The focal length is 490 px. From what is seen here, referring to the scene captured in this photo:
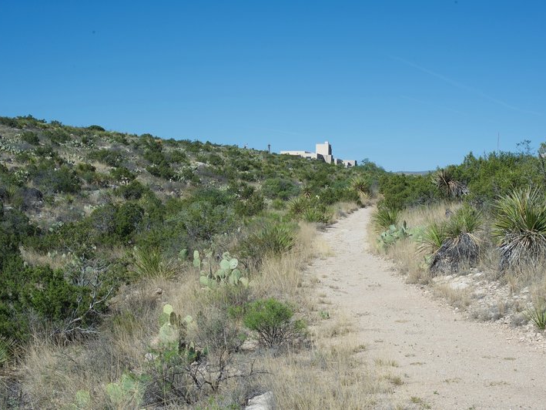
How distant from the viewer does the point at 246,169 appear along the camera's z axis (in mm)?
40791

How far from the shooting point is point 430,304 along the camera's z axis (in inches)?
349

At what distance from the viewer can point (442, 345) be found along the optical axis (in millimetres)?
6621

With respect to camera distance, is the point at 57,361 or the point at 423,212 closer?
the point at 57,361

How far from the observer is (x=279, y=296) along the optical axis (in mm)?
9008

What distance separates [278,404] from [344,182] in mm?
32560

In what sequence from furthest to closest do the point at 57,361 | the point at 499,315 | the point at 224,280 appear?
1. the point at 224,280
2. the point at 499,315
3. the point at 57,361

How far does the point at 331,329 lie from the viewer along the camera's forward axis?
23.8 feet

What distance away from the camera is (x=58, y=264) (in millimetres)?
13029

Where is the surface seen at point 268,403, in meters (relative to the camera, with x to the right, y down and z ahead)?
(-0.04, 1.89, 4.64)

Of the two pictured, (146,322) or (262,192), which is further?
(262,192)

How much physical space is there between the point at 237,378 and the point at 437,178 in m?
17.1

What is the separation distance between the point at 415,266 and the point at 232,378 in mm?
6687

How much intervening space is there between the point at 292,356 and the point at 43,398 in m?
2.89

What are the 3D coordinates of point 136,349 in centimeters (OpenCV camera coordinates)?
(-178, 189, 640)

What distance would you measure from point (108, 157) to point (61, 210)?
1156 centimetres

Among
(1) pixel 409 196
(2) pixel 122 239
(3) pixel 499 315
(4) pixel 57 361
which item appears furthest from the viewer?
(1) pixel 409 196

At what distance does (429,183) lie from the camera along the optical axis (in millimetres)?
20829

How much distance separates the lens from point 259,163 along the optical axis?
44611mm

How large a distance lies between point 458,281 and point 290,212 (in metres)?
12.8

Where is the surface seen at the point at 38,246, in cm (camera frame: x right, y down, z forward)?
(-703, 124, 1479)

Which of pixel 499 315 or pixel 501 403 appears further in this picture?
pixel 499 315

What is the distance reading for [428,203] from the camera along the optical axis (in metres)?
19.4
